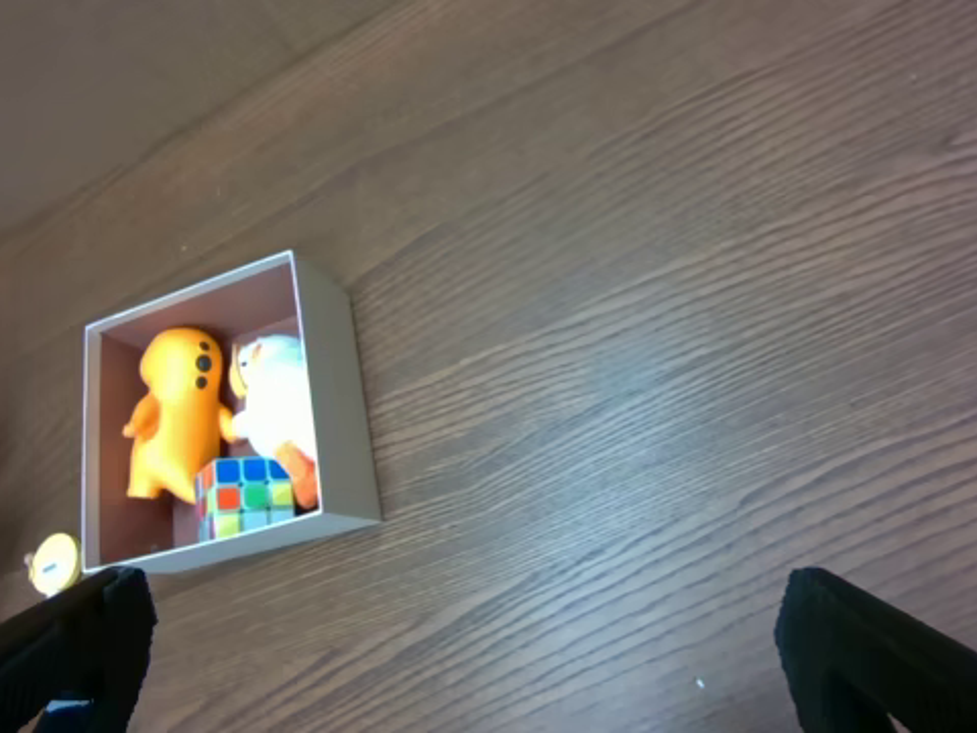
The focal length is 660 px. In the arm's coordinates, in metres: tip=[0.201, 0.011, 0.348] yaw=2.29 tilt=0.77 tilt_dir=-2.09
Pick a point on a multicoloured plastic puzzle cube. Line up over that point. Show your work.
Multicoloured plastic puzzle cube: at (245, 485)
Where the gripper would land: (624, 571)
Error right in the image ≈ -0.255 m
Error up in the image ≈ 0.055 m
Image right, in the arm's axes = (cos(yaw), sin(yaw)) = (cos(2.29), sin(2.29)) = (-0.659, 0.752)
Image up, in the arm's axes = (-sin(yaw), cos(yaw)) = (-0.752, -0.659)
Move = error right * image right + error up * image up = -0.255 * (-0.659, 0.752) + 0.055 * (-0.752, -0.659) = (0.127, -0.228) m
Target = tip + move = (0.201, 0.011) + (0.127, -0.228) = (0.328, -0.217) m
Distance to move = sqrt(0.127^2 + (-0.228)^2) = 0.261 m
Lined up before moving (within 0.02 m)? 0.261 >= 0.02, so no
